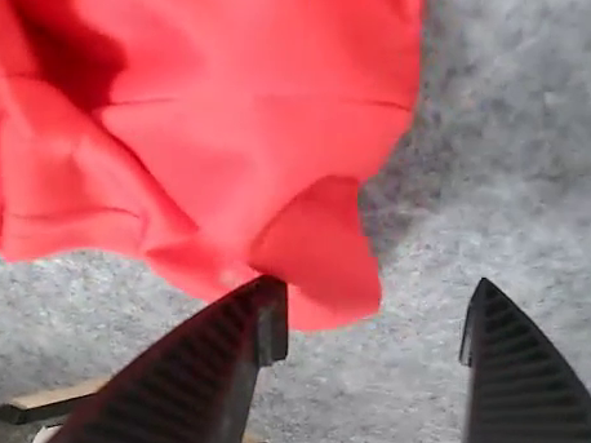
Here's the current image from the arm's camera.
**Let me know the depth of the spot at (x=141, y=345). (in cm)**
19.6 centimeters

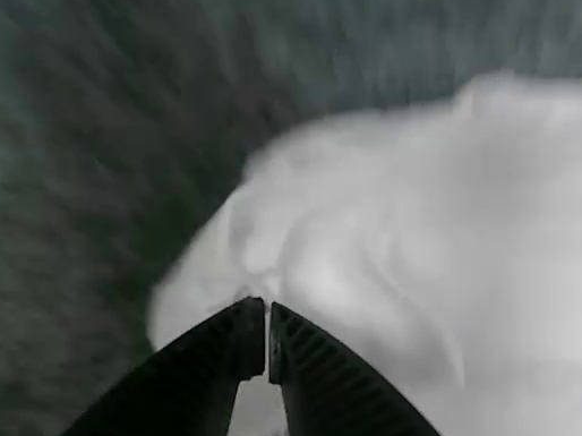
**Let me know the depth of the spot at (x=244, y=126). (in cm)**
14.6 centimeters

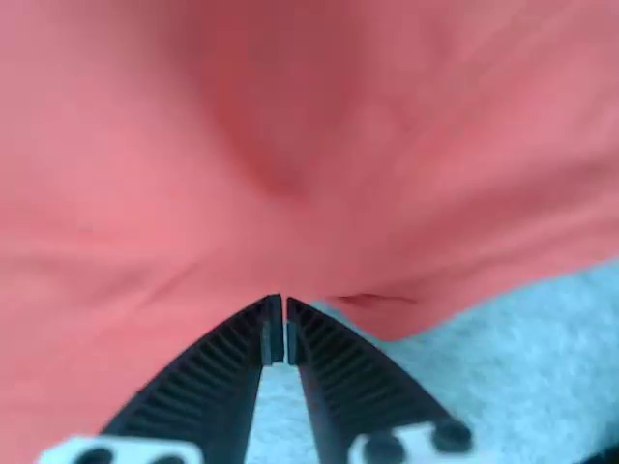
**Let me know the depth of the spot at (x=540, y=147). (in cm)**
15.8 centimeters

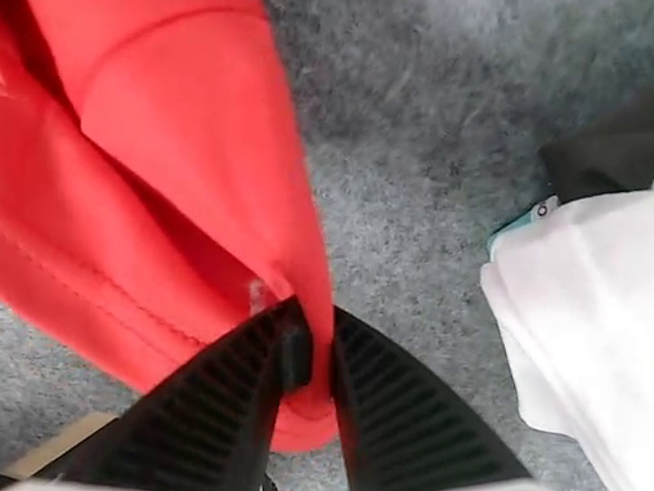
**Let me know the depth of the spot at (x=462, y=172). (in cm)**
18.8 centimeters

